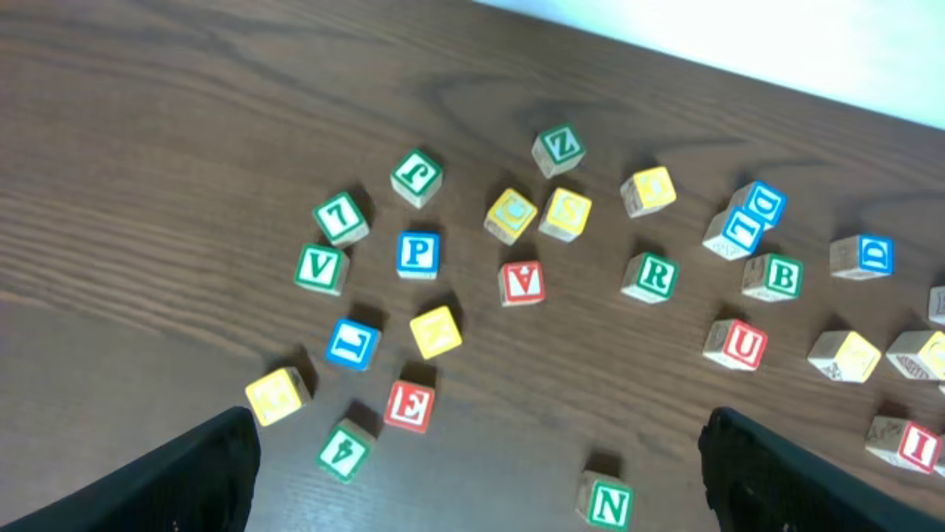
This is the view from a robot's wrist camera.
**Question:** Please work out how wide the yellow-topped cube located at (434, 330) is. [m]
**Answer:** Probably around 0.030 metres.

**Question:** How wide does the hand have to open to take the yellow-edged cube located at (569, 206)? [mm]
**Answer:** Around 32 millimetres, I'd say.

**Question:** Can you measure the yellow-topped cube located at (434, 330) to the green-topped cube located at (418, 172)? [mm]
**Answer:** I'd say 122 millimetres.

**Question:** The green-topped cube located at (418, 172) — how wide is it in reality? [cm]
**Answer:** Maybe 3.4 centimetres.

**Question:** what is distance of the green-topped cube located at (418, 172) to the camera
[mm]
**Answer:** Approximately 371 millimetres.

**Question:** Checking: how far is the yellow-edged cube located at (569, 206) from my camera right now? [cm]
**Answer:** About 37.6 centimetres.

